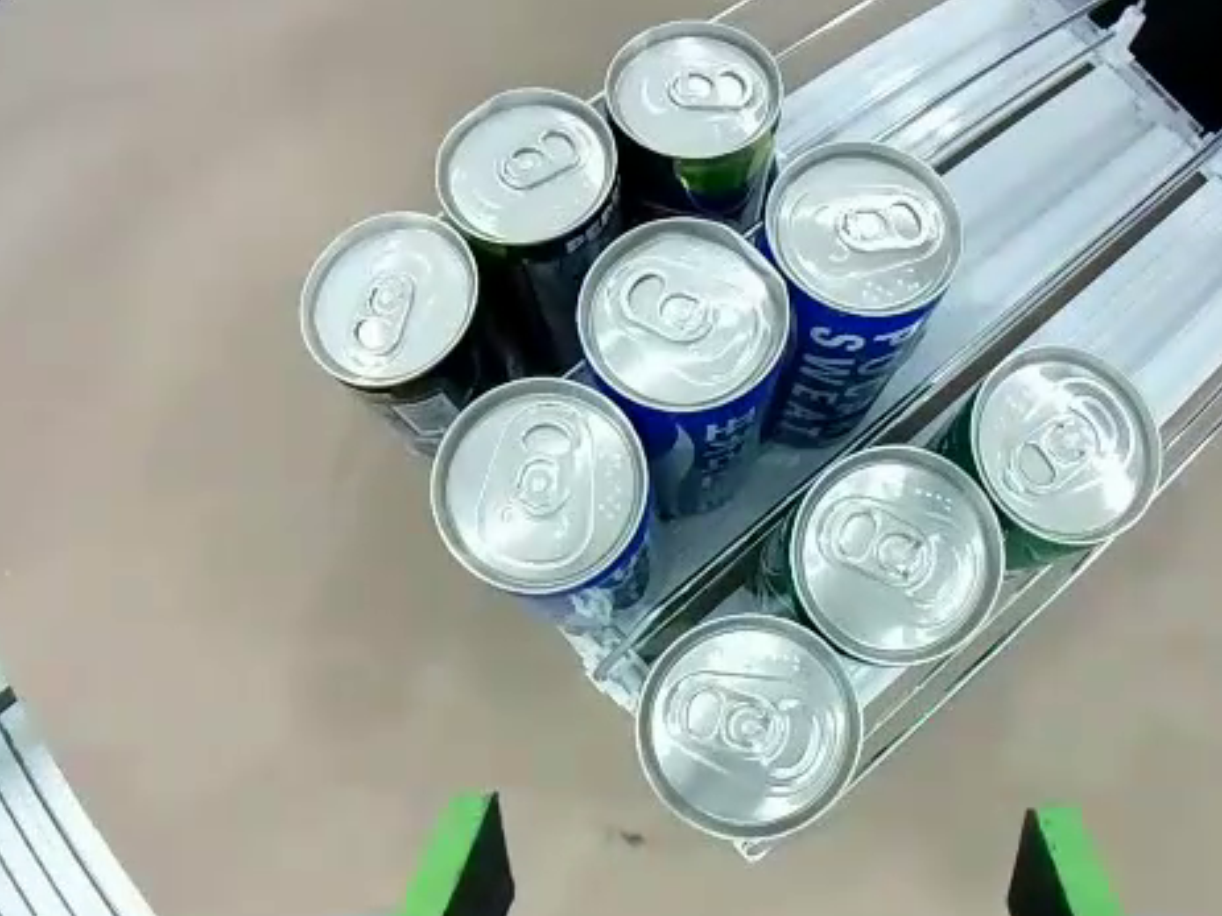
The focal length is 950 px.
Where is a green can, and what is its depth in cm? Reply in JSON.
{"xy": [1057, 434], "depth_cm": 22.8}
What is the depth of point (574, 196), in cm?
24.7
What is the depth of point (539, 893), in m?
0.34
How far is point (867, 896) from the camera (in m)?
0.34
